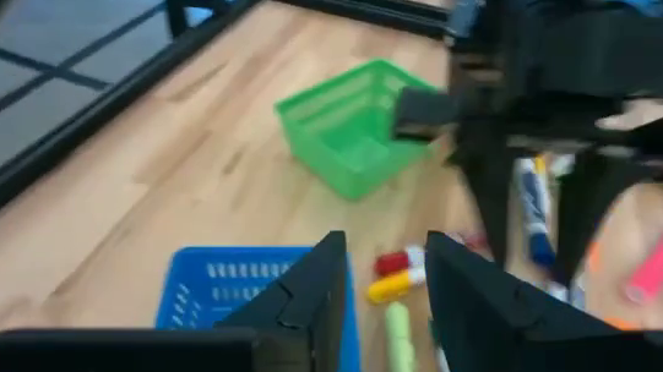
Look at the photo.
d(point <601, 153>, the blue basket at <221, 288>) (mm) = 255
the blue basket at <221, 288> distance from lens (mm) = 284
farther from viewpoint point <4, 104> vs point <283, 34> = point <4, 104>
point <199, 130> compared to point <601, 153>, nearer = point <601, 153>
